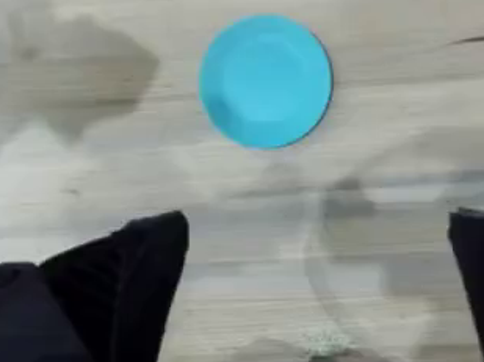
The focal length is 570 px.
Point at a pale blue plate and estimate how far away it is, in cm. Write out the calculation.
Location: (265, 86)
Edges: (199, 82), (331, 82)
Apparent size = 331 - 199 = 132 px
Physical size ≈ 11.5 cm
Distance from the camera = focal length · physical size / apparent size = 570 · 11.5 / 132 = 49.7 cm
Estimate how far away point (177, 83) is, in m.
0.51
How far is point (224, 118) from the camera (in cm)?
49.8
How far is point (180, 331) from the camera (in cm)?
51.3
